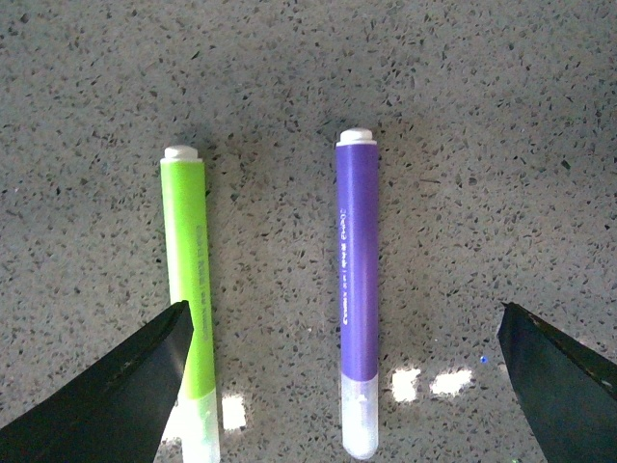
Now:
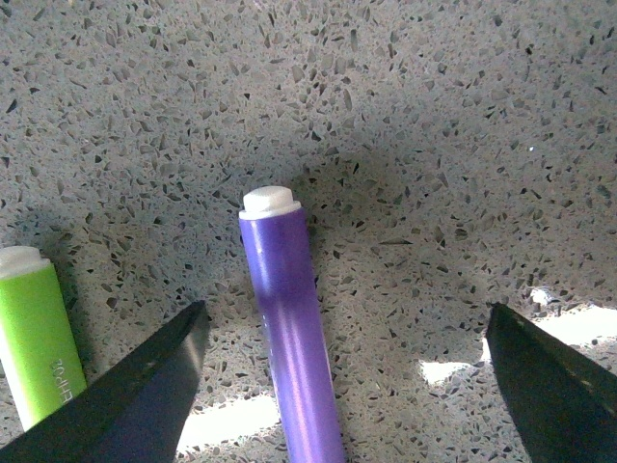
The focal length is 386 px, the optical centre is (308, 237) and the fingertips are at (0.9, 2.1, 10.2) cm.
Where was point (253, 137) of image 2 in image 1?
[348, 97]
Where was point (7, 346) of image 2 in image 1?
[172, 210]
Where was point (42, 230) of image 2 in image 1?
[197, 140]
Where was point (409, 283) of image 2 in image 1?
[435, 209]
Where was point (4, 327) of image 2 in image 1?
[173, 194]
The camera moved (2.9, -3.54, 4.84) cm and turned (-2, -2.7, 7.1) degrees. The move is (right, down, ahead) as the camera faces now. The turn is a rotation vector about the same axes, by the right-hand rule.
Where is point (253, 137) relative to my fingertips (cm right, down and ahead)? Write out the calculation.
Same point in image 1: (348, 97)
Lens distortion: small
Corrected for the turn = (348, 97) rotated by (2, 2.7, -7.1) degrees = (348, 76)
Shift in x = 348 - 253 = 95 px
Pixels from centre = 348 - 308 = 40 px
Depth = (focal length × move right - pixels from centre × move ahead) / shift = (386 × 2.9 - 40 × 4.84) / 95 = (1119.4 - 193.6) / 95 = 925.8 / 95 = 9.7 cm
Right of the camera = (x - centre x) × depth / focal length = (253 - 308) × 9.7 / 386 = -1.4 cm
Down from the camera = (y - centre y) × depth / focal length = (137 - 237) × 9.7 / 386 = -2.5 cm
Offset = (right, down, depth) - fingertips = (-1.4, -2.5, 9.7) - (0.9, 2.1, 10.2) = (-2.3, -4.6, -0.5) cm
Between the fingers? no
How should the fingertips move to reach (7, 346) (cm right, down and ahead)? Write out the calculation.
Same point in image 1: (172, 210)
Lens distortion: small
Corrected for the turn = (172, 210) rotated by (2, 2.7, -7.1) degrees = (189, 213)
Shift in x = 189 - 7 = 182 px
Pixels from centre = 189 - 308 = -119 px
Depth = (focal length × move right - pixels from centre × move ahead) / shift = (386 × 2.9 - (-119) × 4.84) / 182 = (1119.4 - (-575.96)) / 182 = 1695.36 / 182 = 9.3 cm
Right of the camera = (x - centre x) × depth / focal length = (7 - 308) × 9.3 / 386 = -7.3 cm
Down from the camera = (y - centre y) × depth / focal length = (346 - 237) × 9.3 / 386 = 2.6 cm
Offset = (right, down, depth) - fingertips = (-7.3, 2.6, 9.3) - (0.9, 2.1, 10.2) = (-8.2, 0.5, -0.9) cm
Between the fingers? no
